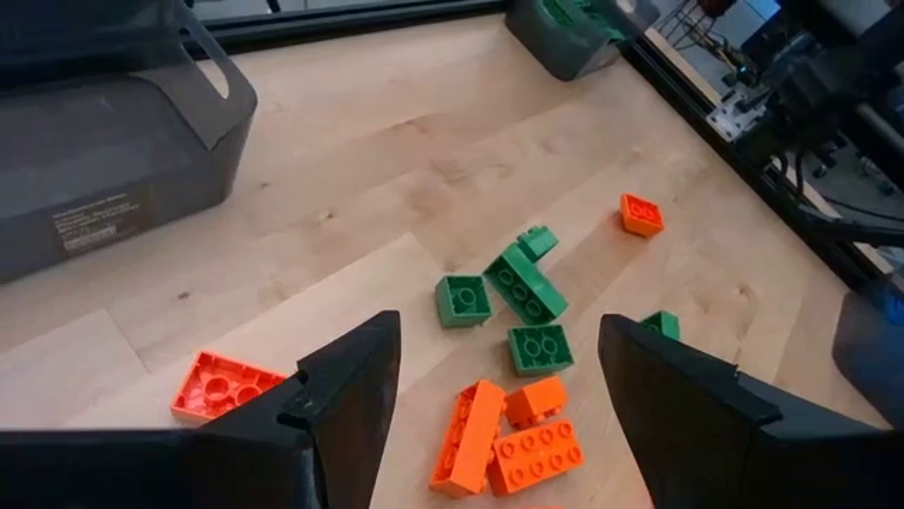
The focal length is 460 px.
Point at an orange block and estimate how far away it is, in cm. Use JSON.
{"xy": [538, 453], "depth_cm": 29.7}
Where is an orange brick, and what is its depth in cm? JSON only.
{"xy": [538, 400], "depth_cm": 30.2}
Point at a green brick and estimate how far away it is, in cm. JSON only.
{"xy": [538, 344], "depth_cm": 34.2}
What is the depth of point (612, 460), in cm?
34.1
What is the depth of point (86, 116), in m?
0.30
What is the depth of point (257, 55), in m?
0.39
